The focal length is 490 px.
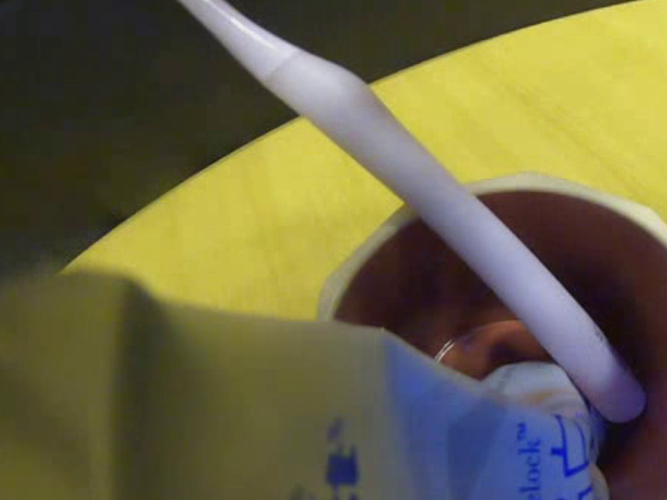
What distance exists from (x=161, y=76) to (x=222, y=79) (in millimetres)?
45

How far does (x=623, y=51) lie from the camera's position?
1.050ft

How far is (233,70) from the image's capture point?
11.99 inches

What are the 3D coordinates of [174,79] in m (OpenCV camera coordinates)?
(-0.116, -0.126, 0.292)

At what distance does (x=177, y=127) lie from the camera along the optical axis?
1.069 feet

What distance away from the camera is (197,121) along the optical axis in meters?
0.330

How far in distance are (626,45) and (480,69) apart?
0.435ft

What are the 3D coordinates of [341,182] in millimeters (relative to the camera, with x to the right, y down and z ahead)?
(4, -55, 344)

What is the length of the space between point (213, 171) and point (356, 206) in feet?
0.440

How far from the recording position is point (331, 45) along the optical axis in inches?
12.42

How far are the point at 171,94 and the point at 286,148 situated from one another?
4.33 inches

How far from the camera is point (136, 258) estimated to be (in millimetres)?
374

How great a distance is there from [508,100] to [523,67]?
0.047m

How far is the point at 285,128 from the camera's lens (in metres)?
0.381

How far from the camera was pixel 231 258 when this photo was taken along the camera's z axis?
34.0 cm

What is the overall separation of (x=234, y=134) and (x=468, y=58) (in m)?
0.203

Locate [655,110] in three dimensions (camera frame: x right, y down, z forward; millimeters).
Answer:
(224, -126, 278)

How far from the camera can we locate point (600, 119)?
0.294 meters
